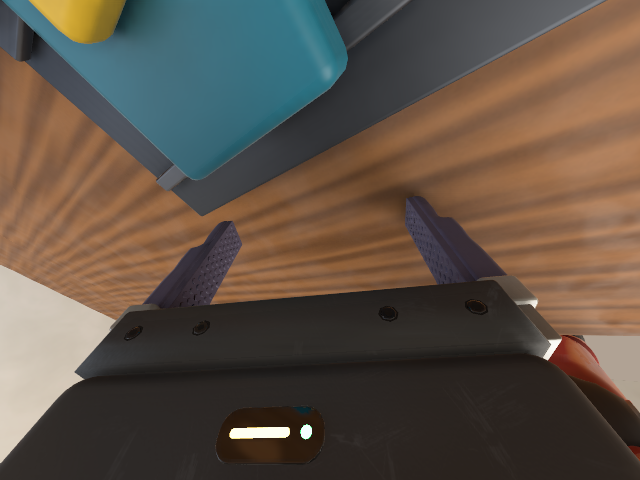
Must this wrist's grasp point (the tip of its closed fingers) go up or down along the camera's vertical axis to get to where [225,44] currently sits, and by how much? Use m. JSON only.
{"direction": "up", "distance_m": 0.046}

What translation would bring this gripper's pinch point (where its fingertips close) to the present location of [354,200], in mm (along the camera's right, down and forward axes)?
(24, -15, 4)

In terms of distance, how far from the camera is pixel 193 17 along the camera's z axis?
6.5 centimetres

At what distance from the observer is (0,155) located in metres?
0.235

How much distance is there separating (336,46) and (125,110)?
0.088m

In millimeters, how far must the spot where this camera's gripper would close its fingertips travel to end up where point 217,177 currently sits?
86

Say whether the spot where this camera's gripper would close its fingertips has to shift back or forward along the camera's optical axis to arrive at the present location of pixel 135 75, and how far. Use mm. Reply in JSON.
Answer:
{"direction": "back", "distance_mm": 70}

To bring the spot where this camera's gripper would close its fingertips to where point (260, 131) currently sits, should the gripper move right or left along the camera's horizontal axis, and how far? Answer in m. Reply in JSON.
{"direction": "left", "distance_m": 0.021}

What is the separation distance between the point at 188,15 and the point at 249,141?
3.7 centimetres

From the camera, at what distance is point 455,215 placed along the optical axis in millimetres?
143

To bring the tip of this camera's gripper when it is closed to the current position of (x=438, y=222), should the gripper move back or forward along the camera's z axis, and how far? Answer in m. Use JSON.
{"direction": "back", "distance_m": 0.042}

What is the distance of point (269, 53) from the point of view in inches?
2.62

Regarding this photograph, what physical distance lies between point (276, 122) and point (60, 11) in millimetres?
58

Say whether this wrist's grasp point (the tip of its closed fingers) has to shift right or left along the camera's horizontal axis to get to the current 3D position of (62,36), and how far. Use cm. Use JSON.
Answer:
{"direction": "left", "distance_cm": 8.7}

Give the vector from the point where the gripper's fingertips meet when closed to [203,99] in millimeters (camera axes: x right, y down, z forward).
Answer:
(-40, -38, -70)

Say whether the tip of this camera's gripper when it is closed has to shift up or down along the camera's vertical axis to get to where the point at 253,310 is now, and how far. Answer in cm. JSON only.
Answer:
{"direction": "down", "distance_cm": 3.1}

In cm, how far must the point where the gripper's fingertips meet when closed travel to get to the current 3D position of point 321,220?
2.6

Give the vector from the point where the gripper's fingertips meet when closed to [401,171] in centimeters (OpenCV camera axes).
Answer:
(4.8, -2.8, -2.0)

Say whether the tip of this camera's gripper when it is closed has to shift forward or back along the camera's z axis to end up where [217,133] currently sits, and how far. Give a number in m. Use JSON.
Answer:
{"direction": "back", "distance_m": 0.062}

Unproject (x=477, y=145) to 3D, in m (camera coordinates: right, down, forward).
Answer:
(0.076, -0.046, 0.112)
